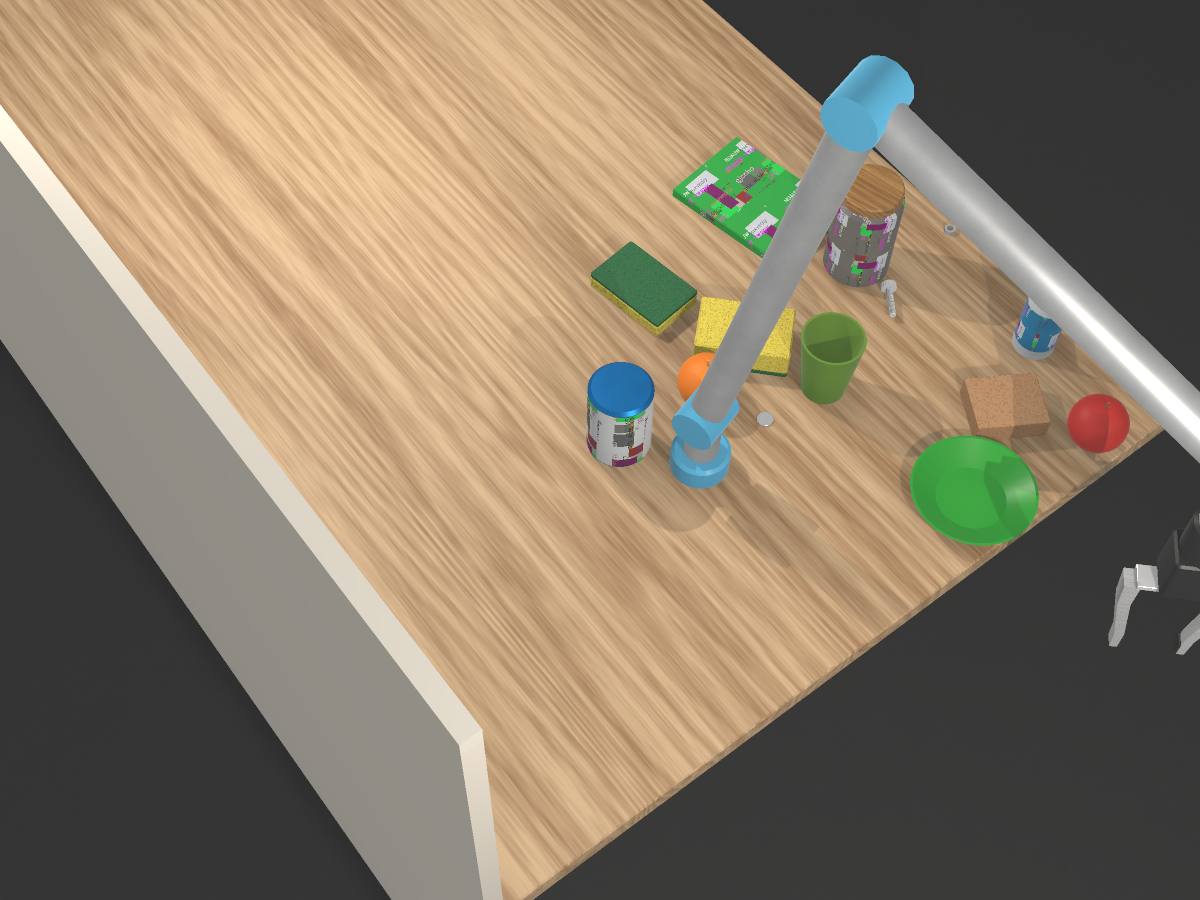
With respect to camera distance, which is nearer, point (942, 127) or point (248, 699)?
point (248, 699)

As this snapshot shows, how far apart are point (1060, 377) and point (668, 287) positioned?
1.570ft

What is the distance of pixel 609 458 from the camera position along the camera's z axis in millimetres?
1802

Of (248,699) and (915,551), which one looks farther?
(248,699)

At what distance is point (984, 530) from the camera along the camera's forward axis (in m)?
1.774

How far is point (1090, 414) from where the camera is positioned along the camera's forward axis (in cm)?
179.6

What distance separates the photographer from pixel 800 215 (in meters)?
1.366

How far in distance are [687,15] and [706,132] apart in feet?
0.725

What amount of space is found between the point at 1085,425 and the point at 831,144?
666mm

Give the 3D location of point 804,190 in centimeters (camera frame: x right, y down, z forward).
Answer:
(17.2, -21.9, 134.3)

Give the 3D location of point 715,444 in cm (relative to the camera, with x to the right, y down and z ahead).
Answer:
(12.7, -0.6, 175.9)

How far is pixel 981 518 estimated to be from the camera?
178.5 centimetres

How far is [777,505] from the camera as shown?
1.795m

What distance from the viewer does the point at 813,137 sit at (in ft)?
6.880

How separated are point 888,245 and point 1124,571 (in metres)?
0.596

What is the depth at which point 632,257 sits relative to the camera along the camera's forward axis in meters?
1.953
